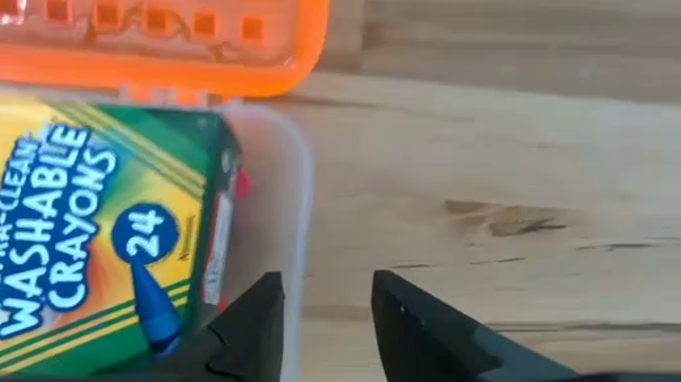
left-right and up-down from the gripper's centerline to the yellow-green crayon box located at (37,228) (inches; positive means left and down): (2.8, -0.7)
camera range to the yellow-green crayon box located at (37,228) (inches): 3.9
